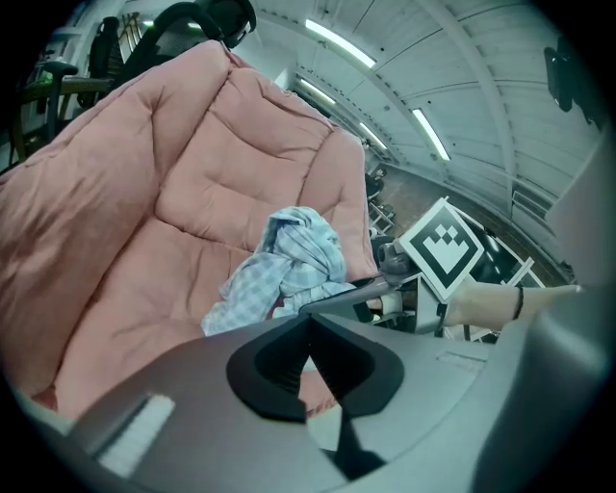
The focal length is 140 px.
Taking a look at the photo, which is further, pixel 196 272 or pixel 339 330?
pixel 196 272

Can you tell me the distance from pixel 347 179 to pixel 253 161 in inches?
10.87

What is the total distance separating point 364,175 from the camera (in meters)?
0.439

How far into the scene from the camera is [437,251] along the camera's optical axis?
0.311 ft

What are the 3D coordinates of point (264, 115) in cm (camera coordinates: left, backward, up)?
(12.1, -31.4, 35.8)

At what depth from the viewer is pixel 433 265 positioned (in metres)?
0.094

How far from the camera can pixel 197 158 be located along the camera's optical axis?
26.7 cm

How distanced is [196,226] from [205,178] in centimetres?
11.9

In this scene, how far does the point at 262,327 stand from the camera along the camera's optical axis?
3.25 inches

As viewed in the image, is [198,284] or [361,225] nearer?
[198,284]

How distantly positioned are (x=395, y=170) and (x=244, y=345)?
5.886 m

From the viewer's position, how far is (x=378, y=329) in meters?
0.076

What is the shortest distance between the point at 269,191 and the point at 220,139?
0.193m

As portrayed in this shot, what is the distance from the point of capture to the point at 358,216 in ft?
1.235

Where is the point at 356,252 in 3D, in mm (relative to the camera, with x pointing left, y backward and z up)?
(-109, -318, -18)

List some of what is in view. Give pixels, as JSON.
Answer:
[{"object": "cloth", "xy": [290, 260]}]

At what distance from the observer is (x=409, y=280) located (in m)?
0.101

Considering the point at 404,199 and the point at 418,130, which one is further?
the point at 404,199
